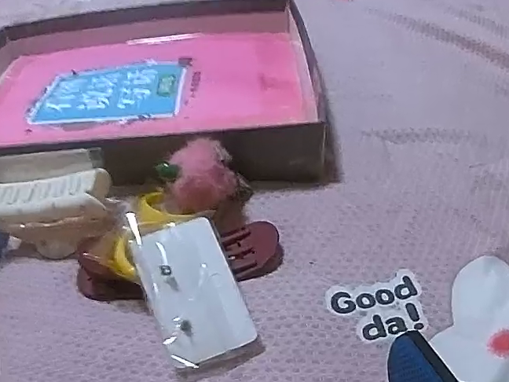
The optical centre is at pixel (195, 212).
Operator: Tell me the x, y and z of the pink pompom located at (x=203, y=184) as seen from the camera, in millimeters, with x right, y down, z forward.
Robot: (6, -9, 252)
